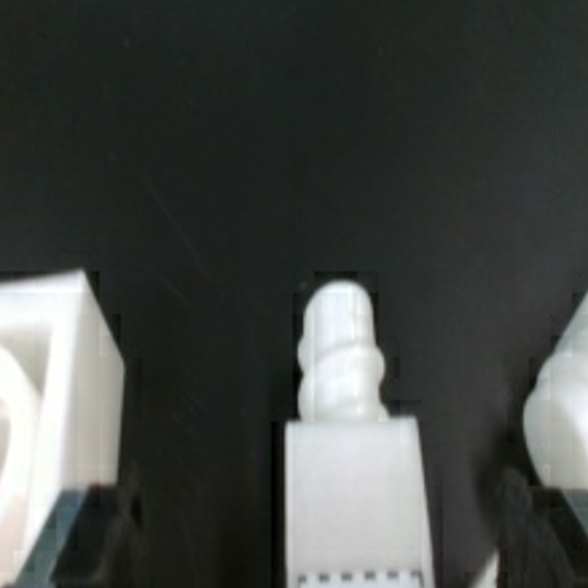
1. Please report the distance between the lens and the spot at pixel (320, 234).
153 mm or so.
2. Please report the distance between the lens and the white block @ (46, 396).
100 mm or so.
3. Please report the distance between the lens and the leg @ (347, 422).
99 mm or so.
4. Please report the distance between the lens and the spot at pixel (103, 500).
77 mm or so.
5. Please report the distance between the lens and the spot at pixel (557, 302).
143 mm or so.
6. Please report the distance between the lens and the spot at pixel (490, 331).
140 mm or so.
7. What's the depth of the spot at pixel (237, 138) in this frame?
About 168 mm from the camera.
